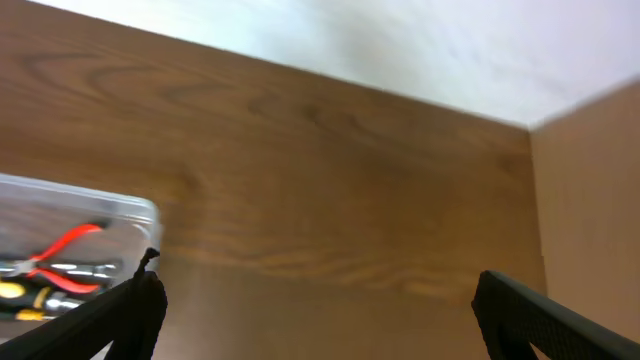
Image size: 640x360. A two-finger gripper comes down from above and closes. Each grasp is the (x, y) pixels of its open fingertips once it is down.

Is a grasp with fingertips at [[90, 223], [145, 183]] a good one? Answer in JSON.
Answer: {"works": true}

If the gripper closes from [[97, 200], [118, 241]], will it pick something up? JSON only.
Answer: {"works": false, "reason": "finger_hits_object"}

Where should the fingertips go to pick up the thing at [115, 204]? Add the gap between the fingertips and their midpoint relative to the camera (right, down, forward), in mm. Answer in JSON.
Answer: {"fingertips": [[115, 224], [127, 182]], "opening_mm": 52, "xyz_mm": [-232, 30, 383]}

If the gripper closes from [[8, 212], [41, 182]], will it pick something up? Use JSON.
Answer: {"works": false, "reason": "slips"}

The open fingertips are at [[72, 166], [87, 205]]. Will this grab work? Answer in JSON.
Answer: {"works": false, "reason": "blocked"}

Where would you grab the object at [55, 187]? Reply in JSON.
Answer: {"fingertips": [[42, 196], [55, 177]]}

